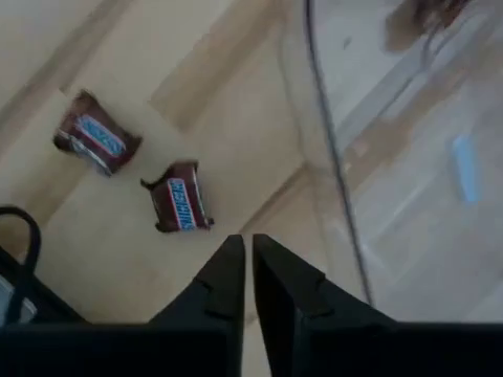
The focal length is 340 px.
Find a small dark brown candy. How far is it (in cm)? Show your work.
Location: (173, 190)
Endpoints: (168, 169), (184, 229)
Size in the image = sqrt((184 - 168)^2 + (229 - 169)^2) = 62 px
Actual size: about 3.5 cm
Depth = focal length * actual size / size in the image = 340 * 3.5 / 62 = 19.2 cm
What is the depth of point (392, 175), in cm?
20.3
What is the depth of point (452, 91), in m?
0.197
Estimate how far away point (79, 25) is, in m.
0.198
